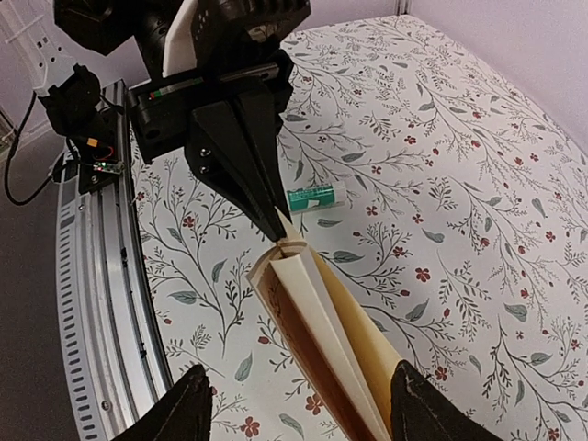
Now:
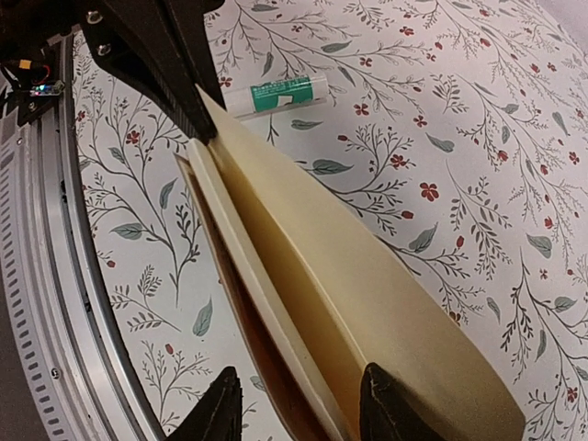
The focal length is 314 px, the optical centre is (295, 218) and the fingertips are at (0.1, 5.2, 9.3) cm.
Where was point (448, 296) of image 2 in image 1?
[437, 354]
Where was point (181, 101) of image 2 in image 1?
[266, 215]
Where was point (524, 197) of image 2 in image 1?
[502, 275]
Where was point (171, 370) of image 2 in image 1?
[213, 407]
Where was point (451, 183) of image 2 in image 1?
[440, 267]
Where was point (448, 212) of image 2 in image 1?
[437, 290]
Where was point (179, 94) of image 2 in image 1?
[265, 210]
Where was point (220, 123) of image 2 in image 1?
[288, 231]
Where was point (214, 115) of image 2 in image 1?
[285, 225]
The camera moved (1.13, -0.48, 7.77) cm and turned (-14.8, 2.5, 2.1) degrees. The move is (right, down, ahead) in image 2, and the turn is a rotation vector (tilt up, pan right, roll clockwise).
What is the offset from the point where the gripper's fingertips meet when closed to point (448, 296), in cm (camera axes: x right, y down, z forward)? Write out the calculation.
Match in image 1: (437, 354)
Lens distortion: too large to triangulate
Depth ~ 21.4 cm
Right of the camera ~ 11.7 cm
Down from the camera ~ 5.9 cm
From the fingertips = (right, down, depth) - fingertips = (11.7, 5.9, 21.4) - (0.1, 5.2, 9.3) = (11.6, 0.7, 12.1) cm
Between the fingers? no
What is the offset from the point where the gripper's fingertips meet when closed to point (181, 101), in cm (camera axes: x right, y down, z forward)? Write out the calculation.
Match in image 1: (266, 215)
Lens distortion: too large to triangulate
Depth ~ 8.2 cm
Right of the camera ~ -3.3 cm
Down from the camera ~ -3.4 cm
From the fingertips = (right, down, depth) - fingertips = (-3.3, -3.4, 8.2) - (0.1, 5.2, 9.3) = (-3.4, -8.6, -1.1) cm
Between the fingers? no
